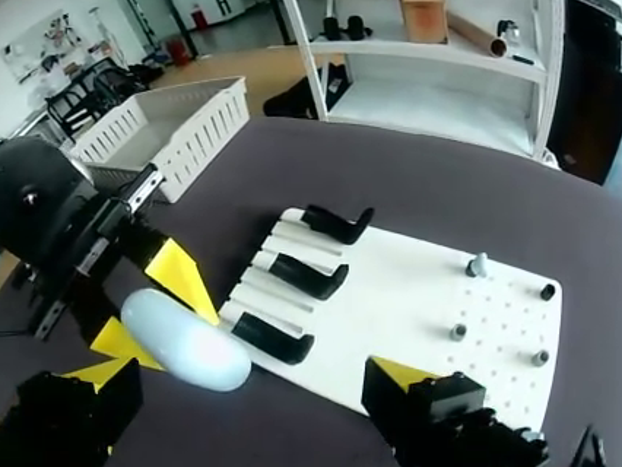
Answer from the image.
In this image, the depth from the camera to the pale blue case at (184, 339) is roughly 9.7 cm.
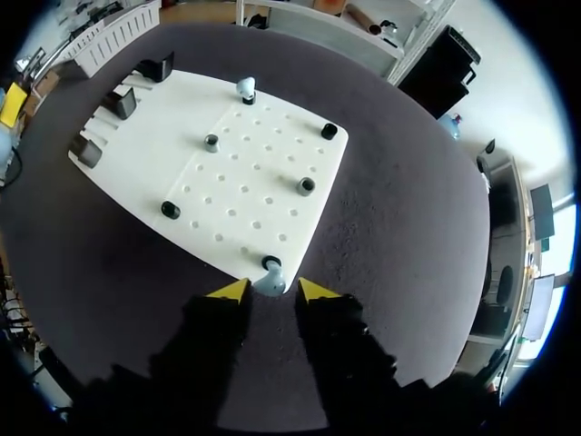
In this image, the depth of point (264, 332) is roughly 12.6 cm.
